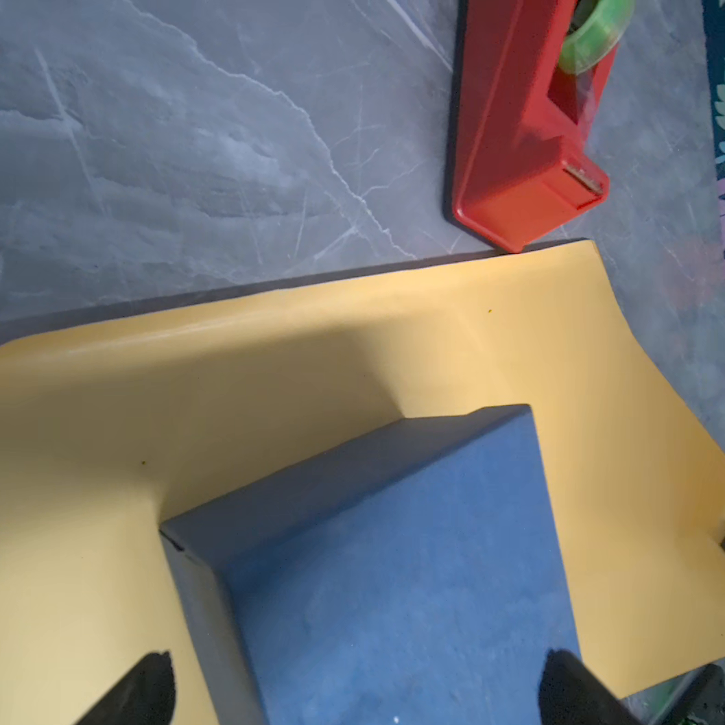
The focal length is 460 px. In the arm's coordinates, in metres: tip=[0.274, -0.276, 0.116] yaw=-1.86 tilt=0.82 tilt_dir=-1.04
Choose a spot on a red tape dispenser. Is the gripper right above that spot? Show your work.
Red tape dispenser: at (520, 143)
Going straight down, the gripper lands at: (299, 629)
Error right in the image ≈ 0.131 m
Error up in the image ≈ 0.188 m
Image right, in the arm's axes = (cos(yaw), sin(yaw)) = (cos(-1.86), sin(-1.86)) = (-0.285, -0.958)
Image up, in the arm's axes = (-sin(yaw), cos(yaw)) = (0.958, -0.285)
Move = error right * image right + error up * image up = 0.131 * (-0.285, -0.958) + 0.188 * (0.958, -0.285) = (0.143, -0.179) m
Target = tip + move = (0.274, -0.276) + (0.143, -0.179) = (0.417, -0.455) m
Length of the move = sqrt(0.143^2 + (-0.179)^2) = 0.229 m
Lined up (within 0.02 m)? 0.229 >= 0.02, so no
